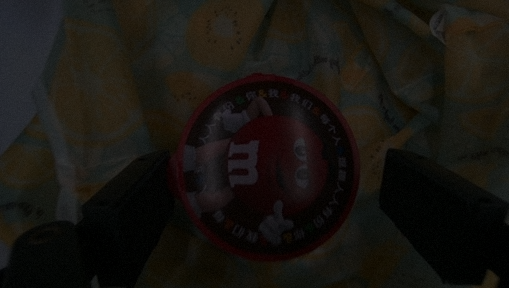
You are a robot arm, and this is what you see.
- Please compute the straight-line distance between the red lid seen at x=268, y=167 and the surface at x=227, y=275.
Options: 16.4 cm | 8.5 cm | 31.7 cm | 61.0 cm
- 8.5 cm
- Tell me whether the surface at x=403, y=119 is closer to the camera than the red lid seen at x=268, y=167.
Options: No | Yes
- No
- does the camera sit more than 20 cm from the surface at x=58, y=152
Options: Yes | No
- No
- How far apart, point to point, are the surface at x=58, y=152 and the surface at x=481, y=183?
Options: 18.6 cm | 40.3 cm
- 18.6 cm
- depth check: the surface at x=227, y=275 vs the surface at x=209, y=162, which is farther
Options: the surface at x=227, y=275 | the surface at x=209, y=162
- the surface at x=227, y=275
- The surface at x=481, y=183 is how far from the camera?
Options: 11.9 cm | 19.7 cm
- 11.9 cm
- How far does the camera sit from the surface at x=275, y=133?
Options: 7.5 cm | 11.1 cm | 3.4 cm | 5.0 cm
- 7.5 cm
